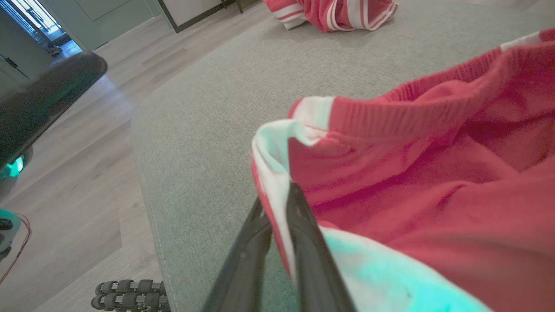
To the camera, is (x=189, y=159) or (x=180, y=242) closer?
(x=180, y=242)

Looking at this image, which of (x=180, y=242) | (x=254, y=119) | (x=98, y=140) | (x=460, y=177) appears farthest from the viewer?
(x=98, y=140)

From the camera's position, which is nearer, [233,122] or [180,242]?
[180,242]

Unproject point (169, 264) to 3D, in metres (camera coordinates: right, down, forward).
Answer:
(-0.092, 0.077, 0.180)

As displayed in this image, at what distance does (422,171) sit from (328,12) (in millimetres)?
230

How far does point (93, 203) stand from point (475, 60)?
106.9 cm

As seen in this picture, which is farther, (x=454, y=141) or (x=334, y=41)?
(x=334, y=41)

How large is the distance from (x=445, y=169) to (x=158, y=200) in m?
0.250

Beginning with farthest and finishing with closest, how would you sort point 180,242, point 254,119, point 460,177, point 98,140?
point 98,140, point 254,119, point 180,242, point 460,177

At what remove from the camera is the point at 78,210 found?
0.787 m

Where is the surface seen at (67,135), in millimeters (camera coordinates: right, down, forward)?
(-1238, -223, 1208)

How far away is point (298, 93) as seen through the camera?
21.6cm

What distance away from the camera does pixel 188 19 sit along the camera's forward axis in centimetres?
174.5

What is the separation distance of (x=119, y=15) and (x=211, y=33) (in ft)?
5.207

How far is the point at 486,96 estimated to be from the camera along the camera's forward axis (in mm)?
117

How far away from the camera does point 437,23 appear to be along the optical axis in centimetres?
22.1

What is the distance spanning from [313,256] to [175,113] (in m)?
0.292

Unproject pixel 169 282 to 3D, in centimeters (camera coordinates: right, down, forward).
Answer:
(-8.7, 8.8, 17.0)

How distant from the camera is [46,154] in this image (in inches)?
45.47

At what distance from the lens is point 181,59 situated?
138.6 cm

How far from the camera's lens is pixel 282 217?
80 mm

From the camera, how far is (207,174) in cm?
20.5

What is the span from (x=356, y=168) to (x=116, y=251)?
77.0 centimetres
